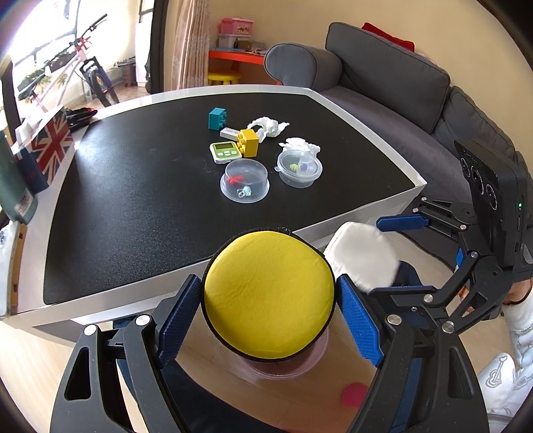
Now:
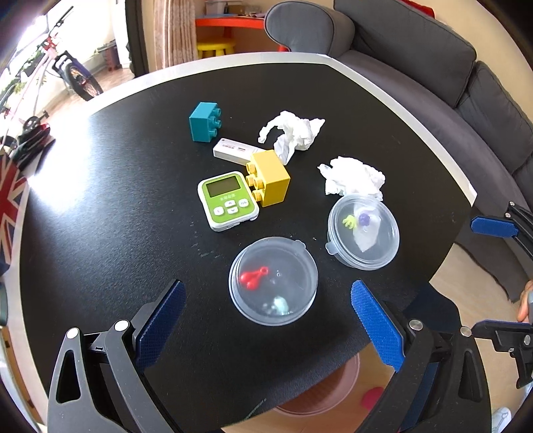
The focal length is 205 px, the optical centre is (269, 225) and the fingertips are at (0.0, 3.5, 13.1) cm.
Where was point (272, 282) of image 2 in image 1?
[243, 182]
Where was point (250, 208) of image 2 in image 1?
[237, 154]
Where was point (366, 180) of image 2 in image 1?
[305, 146]
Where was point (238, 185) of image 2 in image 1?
[232, 146]
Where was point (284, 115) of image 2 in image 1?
[263, 118]
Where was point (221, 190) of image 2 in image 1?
[222, 147]
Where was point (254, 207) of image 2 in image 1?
[239, 154]
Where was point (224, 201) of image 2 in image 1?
[223, 151]
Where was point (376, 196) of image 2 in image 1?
[309, 152]
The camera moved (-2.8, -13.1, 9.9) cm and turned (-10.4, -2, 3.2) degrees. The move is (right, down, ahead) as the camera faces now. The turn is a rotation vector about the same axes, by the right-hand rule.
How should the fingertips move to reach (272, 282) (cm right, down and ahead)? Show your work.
In image 1: (243, 182)
Lens distortion: small
With the camera's turn undone = (243, 182) rotated by (10.4, 2, -3.2) degrees = (245, 143)
Disparity in y = 143 - 282 = -139 px
Pixels from centre = 143 - 225 = -82 px
Depth = (focal length * move down - pixels from centre * move ahead) / disparity = (205 * (-13.1) - (-82) * 9.9) / (-139) = (-2685.5 - (-811.8)) / (-139) = -1873.7 / (-139) = 13.5 cm
Right of the camera = (x - centre x) * depth / focal length = (272 - 269) * 13.5 / 205 = 0.2 cm
Down from the camera = (y - centre y) * depth / focal length = (282 - 225) * 13.5 / 205 = 3.8 cm
Offset = (right, down, depth) - fingertips = (0.2, 3.8, 13.5) - (0.0, 3.5, 13.1) = (0.2, 0.3, 0.4) cm
Between the fingers? yes
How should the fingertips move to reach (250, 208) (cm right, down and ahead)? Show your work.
In image 1: (237, 154)
Lens distortion: small
With the camera's turn undone = (237, 154) rotated by (10.4, 2, -3.2) degrees = (237, 111)
Disparity in y = 111 - 208 = -97 px
Pixels from centre = 111 - 225 = -114 px
Depth = (focal length * move down - pixels from centre * move ahead) / disparity = (205 * (-13.1) - (-114) * 9.9) / (-97) = (-2685.5 - (-1128.6)) / (-97) = -1556.9 / (-97) = 16.1 cm
Right of the camera = (x - centre x) * depth / focal length = (250 - 269) * 16.1 / 205 = -1.5 cm
Down from the camera = (y - centre y) * depth / focal length = (208 - 225) * 16.1 / 205 = -1.3 cm
Offset = (right, down, depth) - fingertips = (-1.5, -1.3, 16.1) - (0.0, 3.5, 13.1) = (-1.5, -4.8, 3.0) cm
Between the fingers? no
